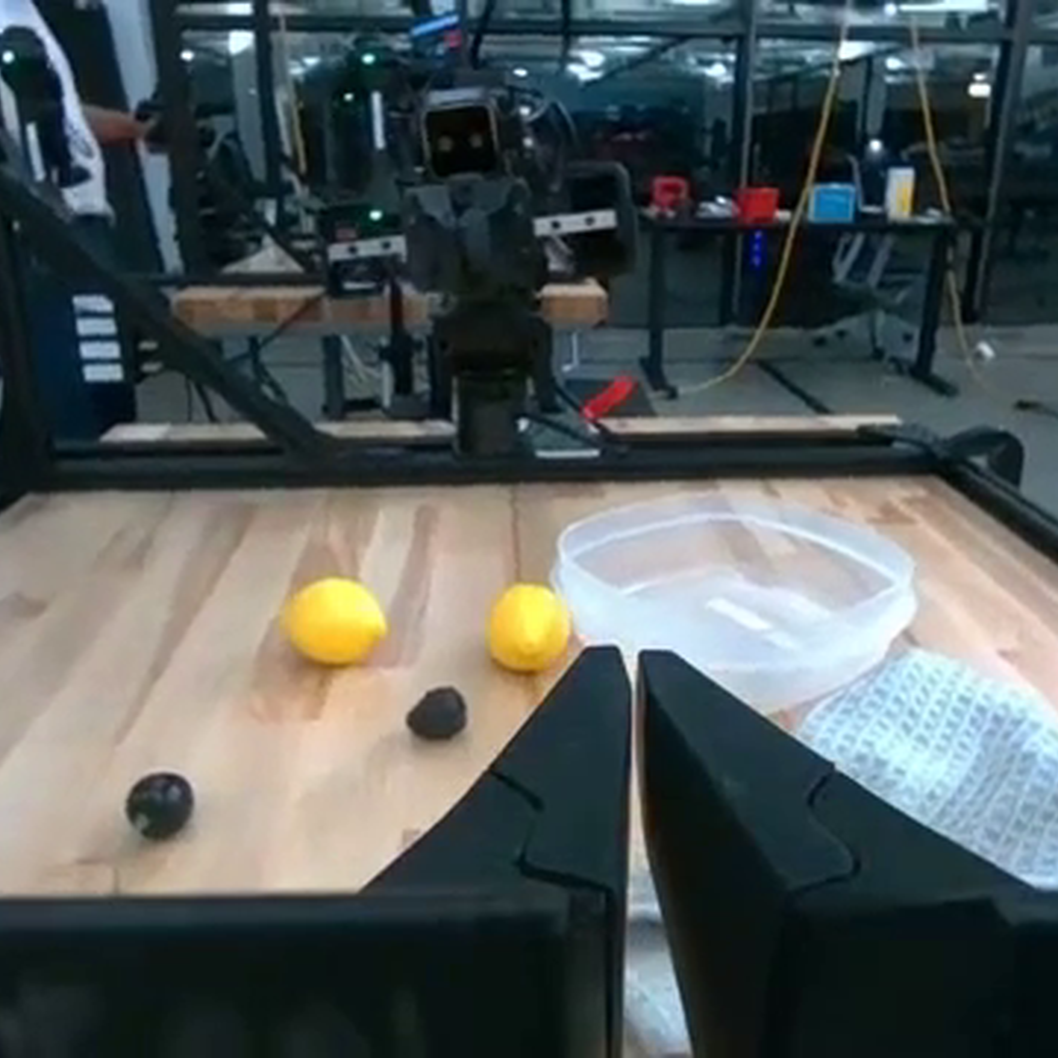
**With the camera at the origin and axes x right, y down, z forward, what are the coordinates of the lemon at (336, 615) in cm?**
(-11.2, 4.5, 47.8)

**Tell me the coordinates of the stalked dark red cherry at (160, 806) in the camera's frame of reference, where the axes are x right, y down, z forward, in cm.**
(-15.3, 10.7, 36.4)

